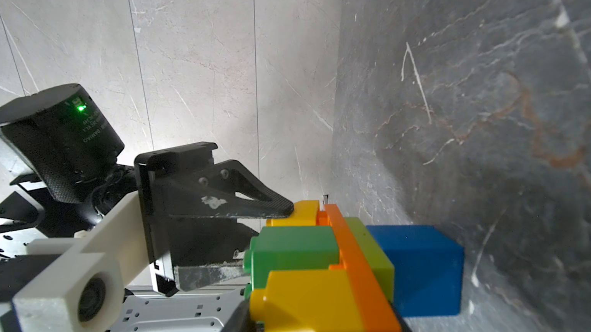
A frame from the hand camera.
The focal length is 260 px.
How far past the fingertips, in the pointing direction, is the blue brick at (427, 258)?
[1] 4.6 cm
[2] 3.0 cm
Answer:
2
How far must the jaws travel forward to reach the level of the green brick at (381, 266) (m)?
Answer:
0.010 m.
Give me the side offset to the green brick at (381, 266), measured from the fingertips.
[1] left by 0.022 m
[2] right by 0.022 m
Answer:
2
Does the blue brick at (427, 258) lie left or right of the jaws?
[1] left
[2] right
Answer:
2
